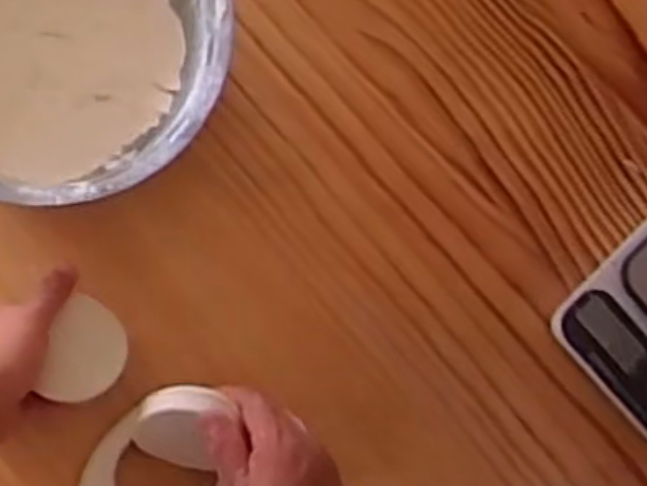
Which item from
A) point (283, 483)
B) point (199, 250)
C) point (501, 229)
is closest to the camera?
point (283, 483)

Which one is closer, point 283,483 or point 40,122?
point 283,483

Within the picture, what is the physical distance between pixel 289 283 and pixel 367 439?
0.409 ft

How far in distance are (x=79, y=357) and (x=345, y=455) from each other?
8.05 inches

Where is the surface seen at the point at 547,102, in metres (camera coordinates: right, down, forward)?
(0.168, -0.105, 0.785)

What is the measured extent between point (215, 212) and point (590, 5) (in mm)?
340

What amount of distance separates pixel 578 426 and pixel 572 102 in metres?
0.247

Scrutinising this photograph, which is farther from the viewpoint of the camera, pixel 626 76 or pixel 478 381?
pixel 626 76

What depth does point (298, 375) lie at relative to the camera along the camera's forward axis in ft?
2.282

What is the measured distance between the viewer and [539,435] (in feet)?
2.368

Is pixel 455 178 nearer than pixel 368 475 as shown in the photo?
No

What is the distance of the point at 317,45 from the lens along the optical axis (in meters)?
0.764

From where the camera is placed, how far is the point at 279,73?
750 millimetres

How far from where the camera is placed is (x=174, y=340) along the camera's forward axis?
0.675 metres

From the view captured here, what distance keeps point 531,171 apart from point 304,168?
0.175 metres

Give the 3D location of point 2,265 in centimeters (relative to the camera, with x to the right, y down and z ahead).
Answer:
(-22.3, 1.5, 65.9)

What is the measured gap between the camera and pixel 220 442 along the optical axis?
23.23 inches

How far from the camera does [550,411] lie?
2.380 ft

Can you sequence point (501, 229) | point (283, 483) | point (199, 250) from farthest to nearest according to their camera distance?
point (501, 229) → point (199, 250) → point (283, 483)

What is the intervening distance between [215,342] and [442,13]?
0.313 meters

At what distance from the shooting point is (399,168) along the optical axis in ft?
2.476

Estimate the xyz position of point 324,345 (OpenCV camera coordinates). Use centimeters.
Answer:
(0.0, 7.4, 70.5)

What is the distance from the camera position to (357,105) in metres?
0.760
